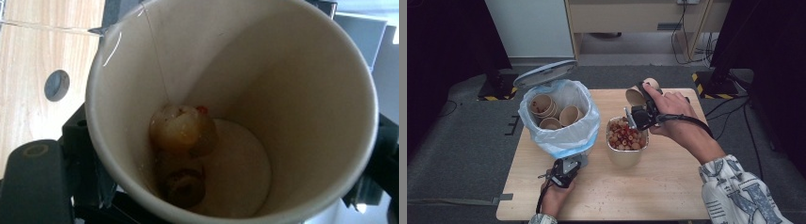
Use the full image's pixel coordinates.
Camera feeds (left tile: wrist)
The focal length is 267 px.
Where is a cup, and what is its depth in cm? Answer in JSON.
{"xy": [278, 59], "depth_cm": 10.4}
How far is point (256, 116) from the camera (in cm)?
13.6
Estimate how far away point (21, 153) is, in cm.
6.4
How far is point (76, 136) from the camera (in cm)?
7.2
